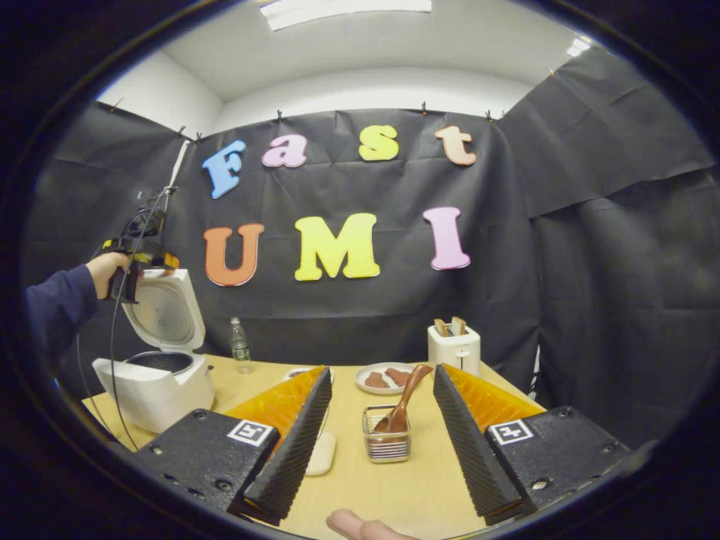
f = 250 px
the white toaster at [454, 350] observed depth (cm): 55
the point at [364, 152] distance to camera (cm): 105
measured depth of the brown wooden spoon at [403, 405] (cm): 34
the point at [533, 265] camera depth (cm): 89
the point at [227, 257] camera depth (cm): 96
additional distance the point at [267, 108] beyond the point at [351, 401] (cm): 52
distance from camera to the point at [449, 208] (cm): 98
